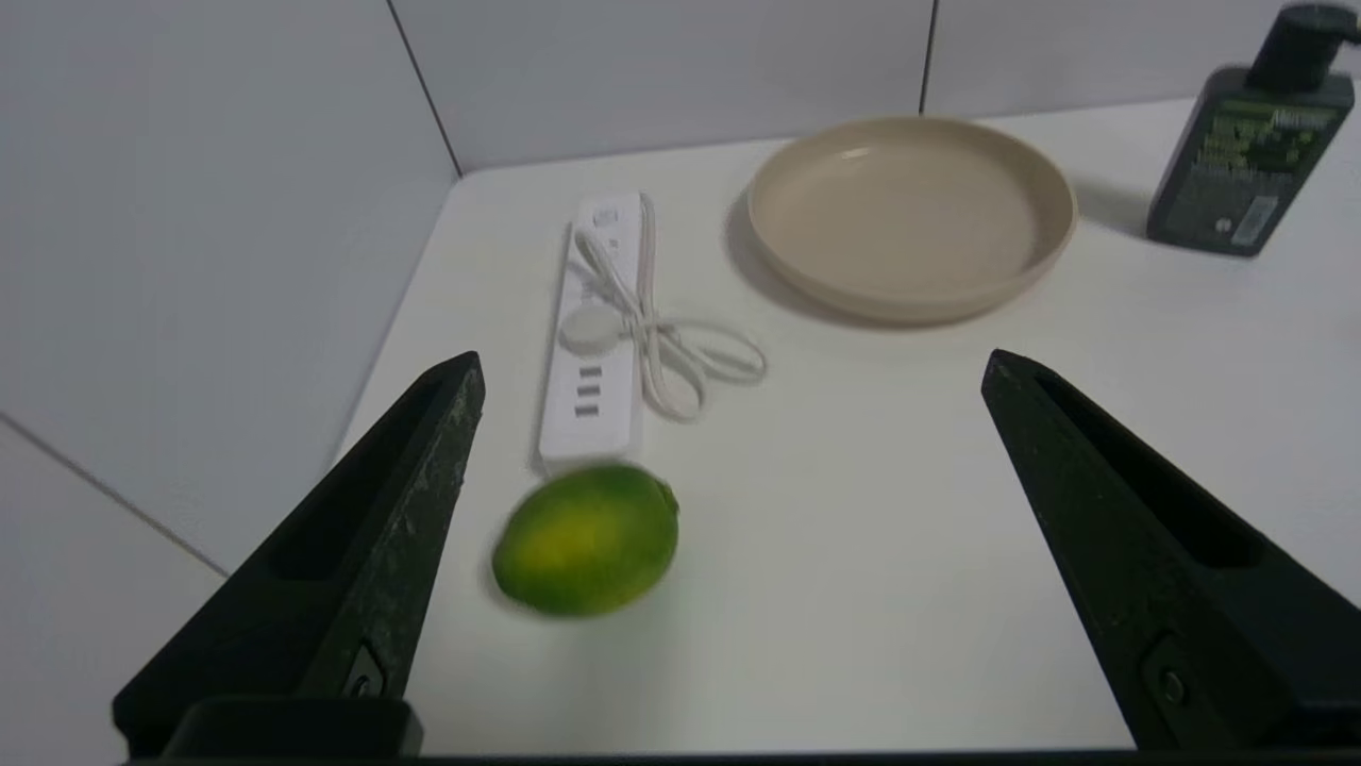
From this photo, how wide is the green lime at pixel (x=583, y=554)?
8.1 centimetres
